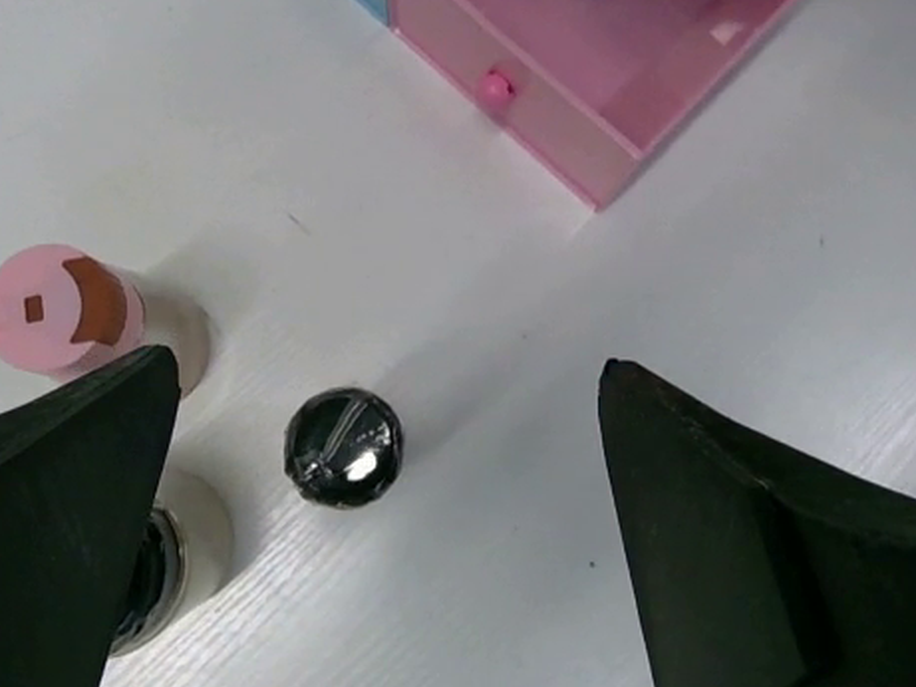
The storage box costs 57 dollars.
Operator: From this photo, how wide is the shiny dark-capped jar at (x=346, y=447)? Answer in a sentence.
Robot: The width of the shiny dark-capped jar at (x=346, y=447) is 4.0 cm.
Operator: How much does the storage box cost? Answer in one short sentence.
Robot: The storage box costs 57 dollars.
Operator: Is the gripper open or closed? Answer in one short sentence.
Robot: The gripper is open.
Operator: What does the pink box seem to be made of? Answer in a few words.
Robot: Pink plastic
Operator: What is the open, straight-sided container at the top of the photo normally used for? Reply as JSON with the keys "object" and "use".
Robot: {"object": "open box or tray", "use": "holding or storing small items"}
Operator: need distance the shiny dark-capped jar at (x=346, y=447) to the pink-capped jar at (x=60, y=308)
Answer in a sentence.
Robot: The straight-line distance between the shiny dark-capped jar at (x=346, y=447) and the pink-capped jar at (x=60, y=308) is 11.2 cm.
